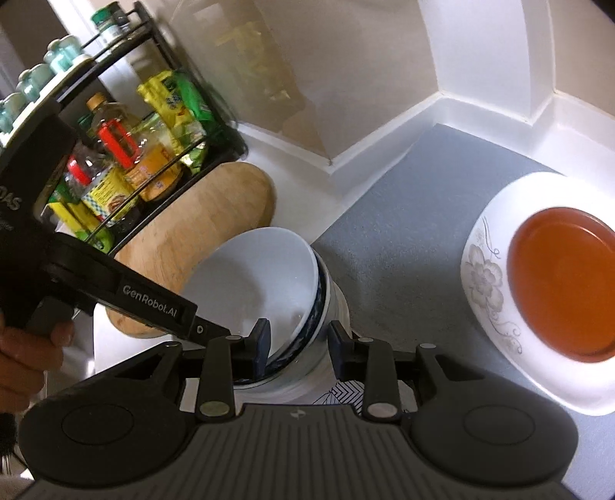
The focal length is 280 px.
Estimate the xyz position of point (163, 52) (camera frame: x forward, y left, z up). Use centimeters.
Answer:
(44.0, 28.4, 42.8)

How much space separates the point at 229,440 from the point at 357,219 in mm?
286

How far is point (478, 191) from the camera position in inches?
10.22

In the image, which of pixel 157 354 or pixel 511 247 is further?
pixel 511 247

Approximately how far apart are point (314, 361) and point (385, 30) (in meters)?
0.344

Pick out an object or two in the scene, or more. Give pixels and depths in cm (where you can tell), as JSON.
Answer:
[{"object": "blue-patterned outer wall", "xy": [319, 307], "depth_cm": 14.5}, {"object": "orange plate", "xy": [560, 280]}, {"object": "floral plate", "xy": [488, 285], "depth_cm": 18.9}]

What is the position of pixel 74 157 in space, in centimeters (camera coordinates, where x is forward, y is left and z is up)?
(37.9, 40.4, 18.0)

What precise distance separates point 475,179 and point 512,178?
0.047 m

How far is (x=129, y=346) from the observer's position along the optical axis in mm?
322

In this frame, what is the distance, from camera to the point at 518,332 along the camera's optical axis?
0.163 m

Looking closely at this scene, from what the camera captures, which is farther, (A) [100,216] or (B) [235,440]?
(A) [100,216]

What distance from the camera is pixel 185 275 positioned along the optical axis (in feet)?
1.131

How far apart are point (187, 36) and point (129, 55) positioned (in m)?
0.211

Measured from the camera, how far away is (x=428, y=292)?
22.9cm

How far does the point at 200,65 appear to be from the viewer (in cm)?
43.0

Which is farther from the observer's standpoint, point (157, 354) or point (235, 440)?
point (157, 354)

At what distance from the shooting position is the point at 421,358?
0.260ft

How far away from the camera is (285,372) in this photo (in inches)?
5.20
